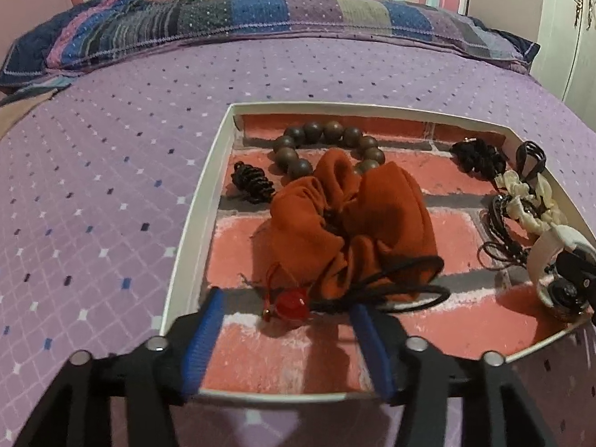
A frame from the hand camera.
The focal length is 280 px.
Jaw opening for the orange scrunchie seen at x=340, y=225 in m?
Around 0.076 metres

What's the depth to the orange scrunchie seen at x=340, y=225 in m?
Around 0.133 metres

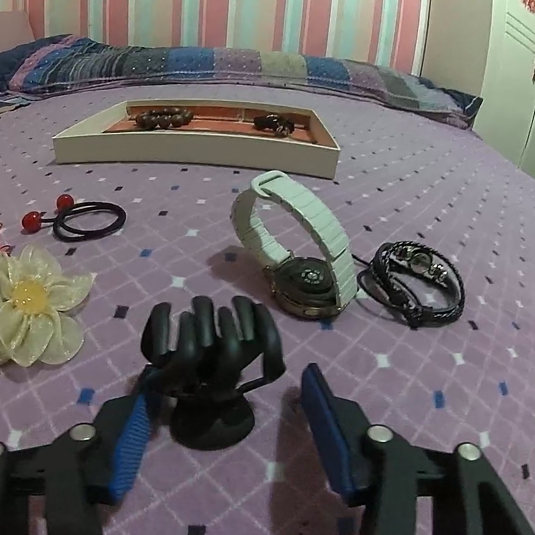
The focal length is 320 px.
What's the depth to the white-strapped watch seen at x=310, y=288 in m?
Around 0.168 metres

